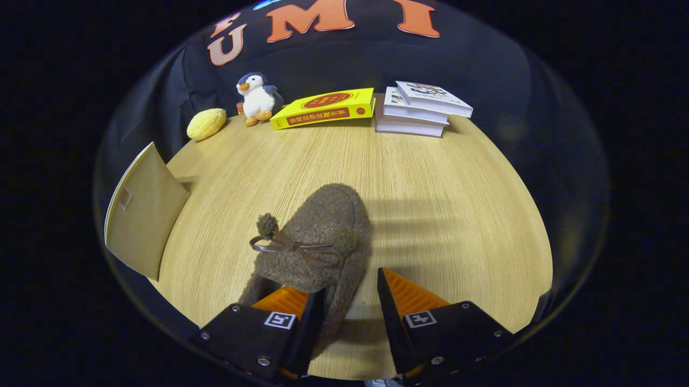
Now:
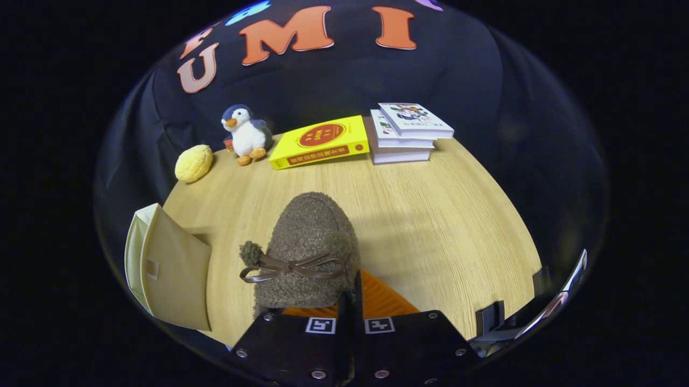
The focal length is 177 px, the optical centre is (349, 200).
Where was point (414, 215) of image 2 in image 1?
[406, 185]
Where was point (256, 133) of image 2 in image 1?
[266, 97]
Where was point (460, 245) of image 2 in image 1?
[460, 233]
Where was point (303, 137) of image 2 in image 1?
[309, 102]
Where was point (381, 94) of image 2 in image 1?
[399, 73]
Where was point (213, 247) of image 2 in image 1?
[191, 194]
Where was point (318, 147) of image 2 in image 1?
[318, 108]
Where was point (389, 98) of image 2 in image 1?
[408, 78]
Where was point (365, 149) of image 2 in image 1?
[367, 114]
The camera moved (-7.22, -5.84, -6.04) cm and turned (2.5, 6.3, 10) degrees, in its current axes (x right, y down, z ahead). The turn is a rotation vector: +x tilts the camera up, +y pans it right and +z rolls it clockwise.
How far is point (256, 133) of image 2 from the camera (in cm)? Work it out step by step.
In image 1: (266, 97)
Lens distortion: too large to triangulate
Estimated depth ≈ 45.9 cm
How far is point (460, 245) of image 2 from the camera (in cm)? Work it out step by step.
In image 1: (460, 233)
Lens distortion: too large to triangulate
Estimated depth ≈ 26.3 cm
